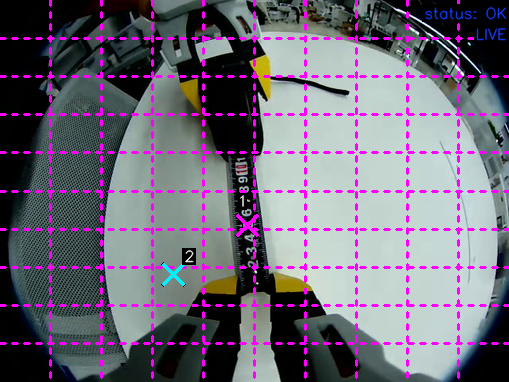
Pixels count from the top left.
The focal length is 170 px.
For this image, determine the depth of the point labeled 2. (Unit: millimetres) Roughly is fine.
127

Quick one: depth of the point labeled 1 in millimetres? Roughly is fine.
123

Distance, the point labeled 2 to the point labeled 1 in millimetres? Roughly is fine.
85

